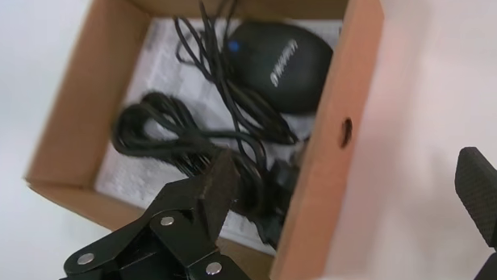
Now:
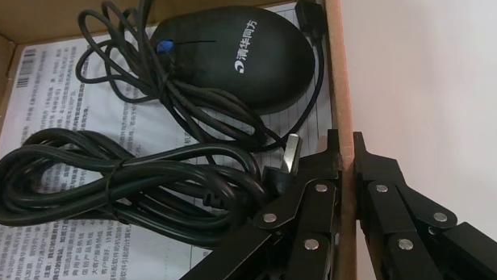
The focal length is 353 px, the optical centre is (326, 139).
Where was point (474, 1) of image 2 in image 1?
out of view
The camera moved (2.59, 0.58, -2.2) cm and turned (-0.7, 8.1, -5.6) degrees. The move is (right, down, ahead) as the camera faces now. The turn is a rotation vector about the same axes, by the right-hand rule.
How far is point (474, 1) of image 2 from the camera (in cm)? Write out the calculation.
Match in image 1: out of view, so can't triangulate
Depth ~ 24.8 cm
